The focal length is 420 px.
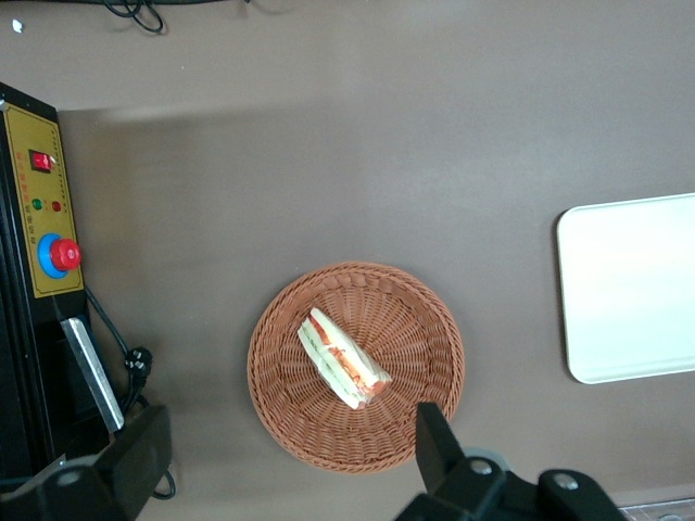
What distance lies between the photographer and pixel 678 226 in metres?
0.61

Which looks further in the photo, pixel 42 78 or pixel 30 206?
pixel 42 78

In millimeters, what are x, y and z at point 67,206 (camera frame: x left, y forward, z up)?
(400, 592, 84)

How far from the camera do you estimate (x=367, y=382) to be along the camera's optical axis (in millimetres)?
503

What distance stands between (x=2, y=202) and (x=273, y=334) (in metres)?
0.35

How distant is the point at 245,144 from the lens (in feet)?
1.98

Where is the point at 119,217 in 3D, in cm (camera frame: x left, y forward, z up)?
(33.5, 60.9, 7.1)

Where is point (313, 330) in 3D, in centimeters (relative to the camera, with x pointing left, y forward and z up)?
(5.1, 57.9, -8.8)

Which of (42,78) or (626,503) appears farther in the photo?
(626,503)

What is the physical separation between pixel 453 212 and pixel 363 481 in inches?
16.88

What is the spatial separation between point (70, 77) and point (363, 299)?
52.3 cm

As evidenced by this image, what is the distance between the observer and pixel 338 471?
0.58 meters

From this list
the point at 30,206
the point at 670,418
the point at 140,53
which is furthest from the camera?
the point at 670,418

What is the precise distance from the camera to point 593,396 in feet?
2.08

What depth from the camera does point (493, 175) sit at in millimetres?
611

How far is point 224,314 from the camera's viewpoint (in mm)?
620

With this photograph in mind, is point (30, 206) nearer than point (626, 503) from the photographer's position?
Yes

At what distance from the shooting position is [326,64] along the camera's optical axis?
0.60m

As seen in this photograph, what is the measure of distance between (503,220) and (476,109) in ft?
0.55

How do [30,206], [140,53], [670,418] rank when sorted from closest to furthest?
[30,206], [140,53], [670,418]

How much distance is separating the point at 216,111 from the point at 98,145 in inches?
7.00

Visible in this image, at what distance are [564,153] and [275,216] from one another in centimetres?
43.0

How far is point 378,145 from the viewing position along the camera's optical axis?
0.61 m
